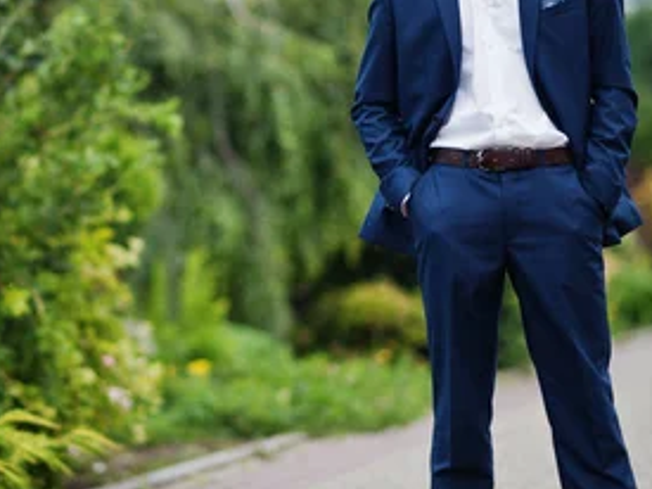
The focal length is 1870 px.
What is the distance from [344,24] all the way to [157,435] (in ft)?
22.0

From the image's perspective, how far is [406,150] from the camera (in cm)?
540

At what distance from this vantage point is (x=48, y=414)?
27.8ft

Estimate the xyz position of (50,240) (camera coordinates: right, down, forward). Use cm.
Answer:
(-129, -2, 876)

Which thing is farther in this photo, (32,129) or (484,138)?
(32,129)

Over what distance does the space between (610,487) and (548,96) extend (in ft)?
3.57

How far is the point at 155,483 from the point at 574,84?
15.5 feet

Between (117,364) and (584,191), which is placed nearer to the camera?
(584,191)

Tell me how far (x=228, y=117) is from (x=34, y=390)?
24.6 feet

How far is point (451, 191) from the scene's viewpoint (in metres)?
5.21

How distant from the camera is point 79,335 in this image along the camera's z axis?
9010 millimetres

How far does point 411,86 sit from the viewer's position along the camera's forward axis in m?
5.35

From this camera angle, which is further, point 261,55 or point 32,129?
point 261,55

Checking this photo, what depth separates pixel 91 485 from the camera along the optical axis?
9.14 m

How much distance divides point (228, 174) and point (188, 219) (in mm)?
652

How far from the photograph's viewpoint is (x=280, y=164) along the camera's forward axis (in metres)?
15.9

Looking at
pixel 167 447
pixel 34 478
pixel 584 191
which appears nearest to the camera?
pixel 584 191

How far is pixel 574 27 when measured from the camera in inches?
206

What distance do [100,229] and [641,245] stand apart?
79.9ft

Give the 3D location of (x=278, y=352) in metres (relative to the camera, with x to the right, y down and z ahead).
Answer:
(-0.37, 0.84, 14.53)

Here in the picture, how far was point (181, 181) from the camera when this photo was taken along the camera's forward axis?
1514cm

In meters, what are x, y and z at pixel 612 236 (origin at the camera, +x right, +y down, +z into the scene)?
(0.79, -0.02, 5.27)

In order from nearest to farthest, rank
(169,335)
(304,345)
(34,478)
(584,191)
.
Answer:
1. (584,191)
2. (34,478)
3. (169,335)
4. (304,345)
